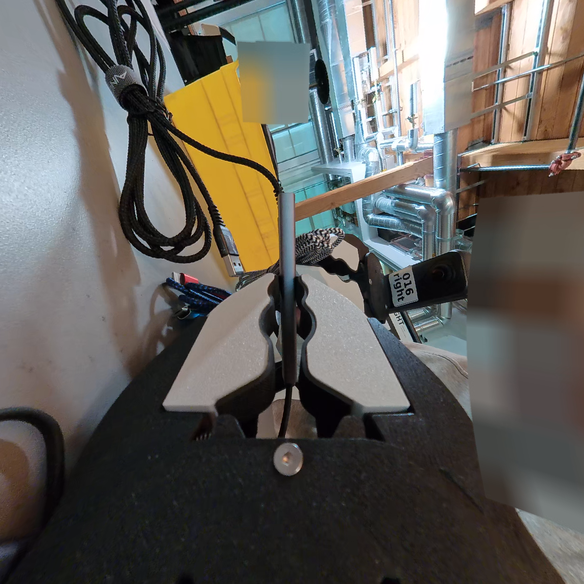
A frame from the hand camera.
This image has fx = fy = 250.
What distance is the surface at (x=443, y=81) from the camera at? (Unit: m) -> I'd say 2.07 m.
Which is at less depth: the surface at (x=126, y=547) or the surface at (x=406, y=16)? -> It's the surface at (x=126, y=547).
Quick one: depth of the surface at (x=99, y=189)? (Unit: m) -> The depth is 0.11 m.
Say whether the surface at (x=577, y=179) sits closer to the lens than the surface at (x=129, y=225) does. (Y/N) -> N.
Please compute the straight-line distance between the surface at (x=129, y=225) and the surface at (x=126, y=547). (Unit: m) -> Looks like 0.12 m.
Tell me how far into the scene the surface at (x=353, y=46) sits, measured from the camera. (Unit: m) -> Approximately 3.67 m.
